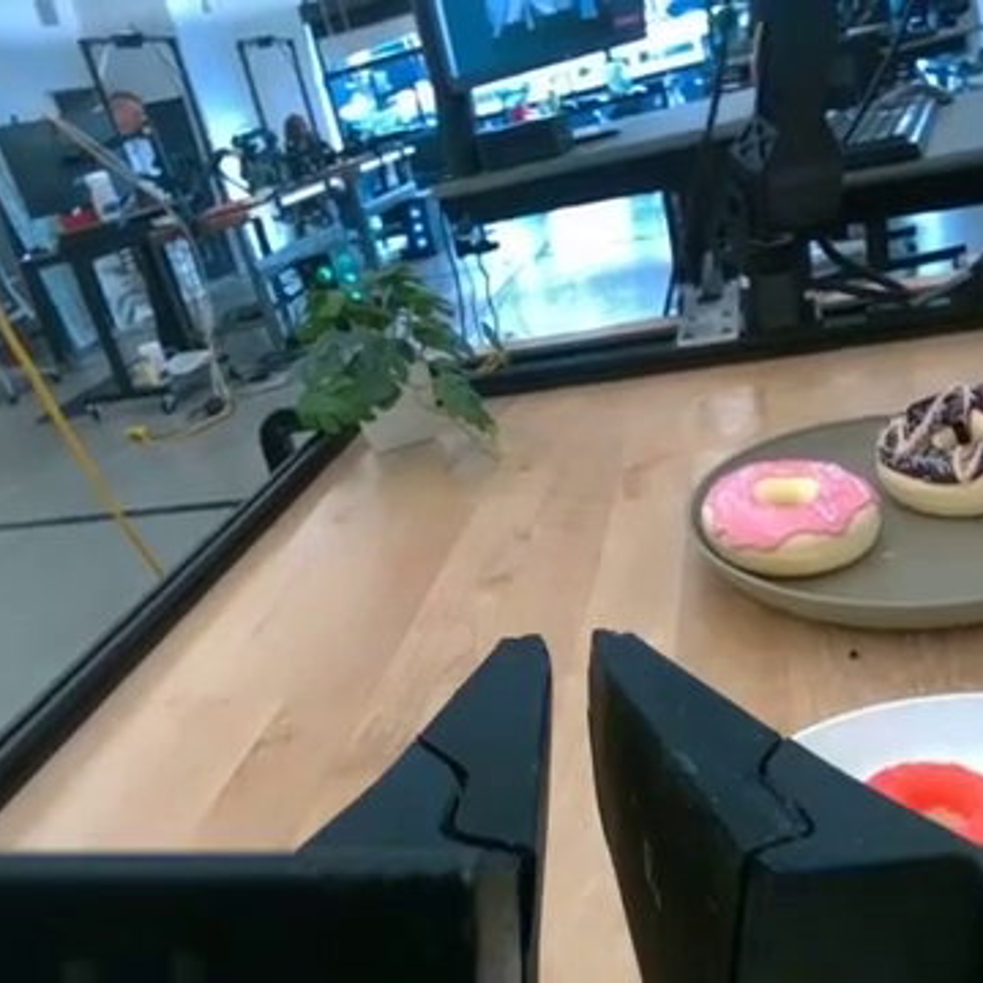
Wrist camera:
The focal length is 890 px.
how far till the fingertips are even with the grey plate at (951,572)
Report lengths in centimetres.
around 26.8 centimetres
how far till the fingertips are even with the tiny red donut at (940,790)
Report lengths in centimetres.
around 12.8 centimetres
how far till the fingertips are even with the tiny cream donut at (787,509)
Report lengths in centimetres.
around 30.2 centimetres
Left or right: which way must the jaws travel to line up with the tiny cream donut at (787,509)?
right
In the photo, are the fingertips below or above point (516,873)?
above
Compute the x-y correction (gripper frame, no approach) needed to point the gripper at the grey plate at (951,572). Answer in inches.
8.0 inches to the right / 4.4 inches down
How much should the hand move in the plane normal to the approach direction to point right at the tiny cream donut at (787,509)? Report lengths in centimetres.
13.8 centimetres to the right / 9.4 centimetres down
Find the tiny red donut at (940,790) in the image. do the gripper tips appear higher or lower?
higher
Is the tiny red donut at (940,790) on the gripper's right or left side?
right
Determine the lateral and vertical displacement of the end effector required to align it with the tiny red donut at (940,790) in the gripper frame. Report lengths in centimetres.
13.3 centimetres to the right / 12.1 centimetres down
